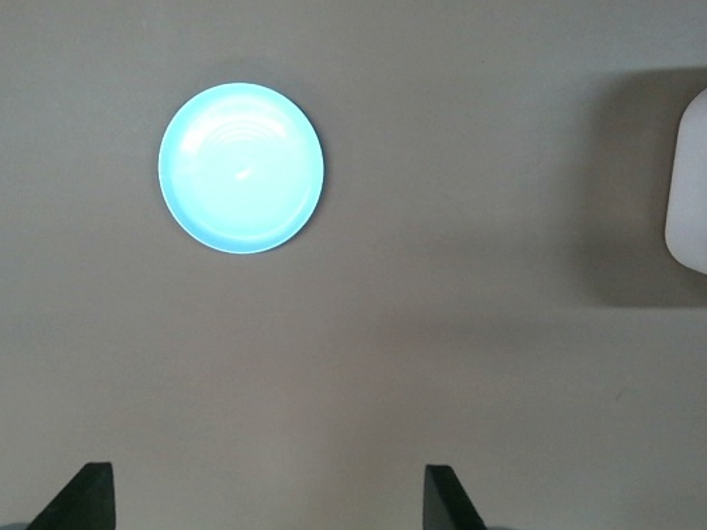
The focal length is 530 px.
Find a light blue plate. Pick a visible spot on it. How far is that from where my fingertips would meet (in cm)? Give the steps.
Where the fingertips would meet: at (268, 494), depth ≈ 16.4 cm
Light blue plate: at (240, 161), depth ≈ 59.4 cm
Forward = object depth − fingertip depth = 59.4 − 16.4 = 43.0 cm
Right of the fingertips ≈ -5.8 cm
Down from the fingertips ≈ -21.4 cm
Total distance = √(forward² + right² + down²) = √(43.0² + (-5.8)² + (-21.4)²) = 48.4 cm
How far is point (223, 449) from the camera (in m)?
0.686
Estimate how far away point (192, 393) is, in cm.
67.1
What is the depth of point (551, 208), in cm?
58.6
